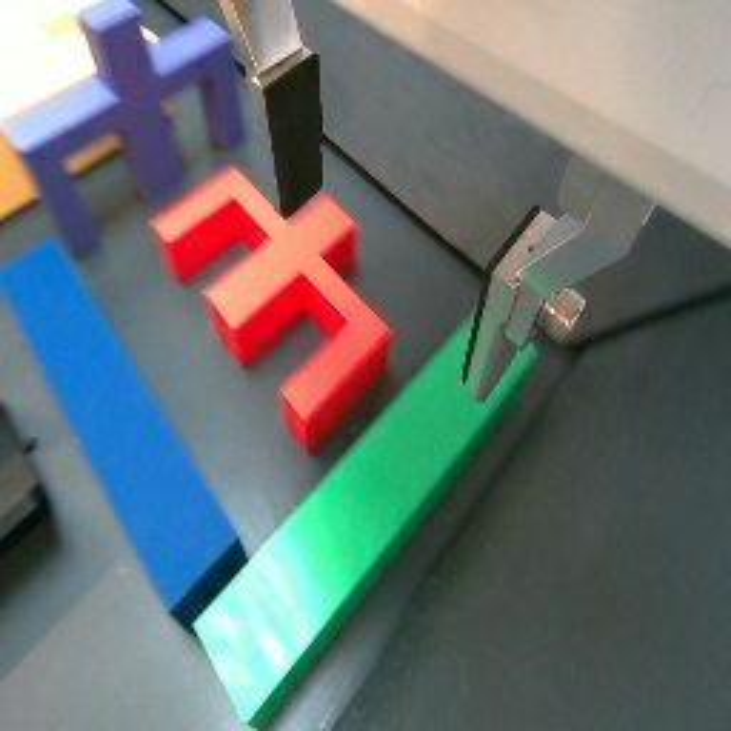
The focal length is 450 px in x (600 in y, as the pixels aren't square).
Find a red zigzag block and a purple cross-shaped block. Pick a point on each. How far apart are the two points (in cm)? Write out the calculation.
Red zigzag block: pixel (292, 269), depth ~ 28.3 cm
Purple cross-shaped block: pixel (132, 81), depth ~ 29.7 cm
Offset in the image plane ~ 14.7 cm
Depth offset = 29.7 - 28.3 = 1.4 cm
Distance = sqrt(offset in the image plane**2 + depth offset**2) = sqrt(14.7**2 + 1.4**2) = 14.8 cm
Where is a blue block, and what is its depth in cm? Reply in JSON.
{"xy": [178, 532], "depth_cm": 20.2}
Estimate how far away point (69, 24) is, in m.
0.361
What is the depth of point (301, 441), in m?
0.258
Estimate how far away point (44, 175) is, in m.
0.283
